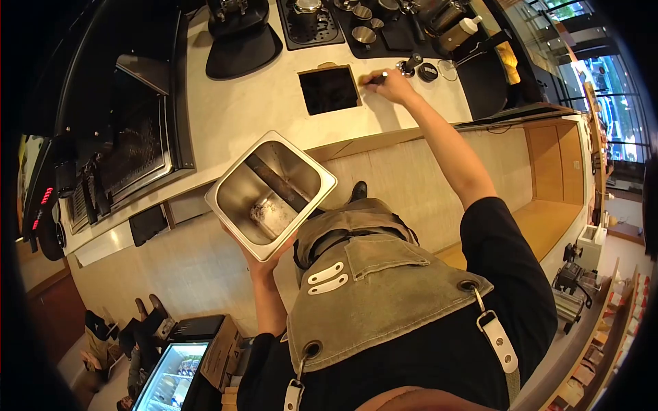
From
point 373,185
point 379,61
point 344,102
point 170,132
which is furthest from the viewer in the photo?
point 373,185

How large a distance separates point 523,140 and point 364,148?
2254 mm

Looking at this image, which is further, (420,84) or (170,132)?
(420,84)

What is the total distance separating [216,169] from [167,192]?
191 millimetres

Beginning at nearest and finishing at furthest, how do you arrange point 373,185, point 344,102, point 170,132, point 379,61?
point 170,132 < point 379,61 < point 344,102 < point 373,185

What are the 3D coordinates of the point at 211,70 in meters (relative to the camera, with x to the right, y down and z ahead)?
(-0.363, -0.394, 0.431)

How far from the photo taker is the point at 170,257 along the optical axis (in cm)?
132.5

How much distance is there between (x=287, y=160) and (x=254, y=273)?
0.831 ft

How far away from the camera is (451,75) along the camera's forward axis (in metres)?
0.566

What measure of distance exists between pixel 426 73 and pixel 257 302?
30.33 inches

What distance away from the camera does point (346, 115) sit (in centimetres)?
52.6

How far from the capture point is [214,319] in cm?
135.2

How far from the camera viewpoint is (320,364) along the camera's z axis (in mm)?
170

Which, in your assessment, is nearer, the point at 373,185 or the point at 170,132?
the point at 170,132

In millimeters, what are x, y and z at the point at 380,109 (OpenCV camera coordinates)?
(120, -275, 542)

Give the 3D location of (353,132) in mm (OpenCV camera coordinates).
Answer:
(43, -198, 532)

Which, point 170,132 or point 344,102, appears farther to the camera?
point 344,102

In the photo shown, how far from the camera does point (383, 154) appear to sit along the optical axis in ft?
4.770

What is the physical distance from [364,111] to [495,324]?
21.71 inches

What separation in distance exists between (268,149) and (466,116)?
662 mm

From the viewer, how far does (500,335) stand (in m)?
0.132

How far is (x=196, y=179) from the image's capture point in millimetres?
479

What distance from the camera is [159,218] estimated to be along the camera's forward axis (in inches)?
20.61
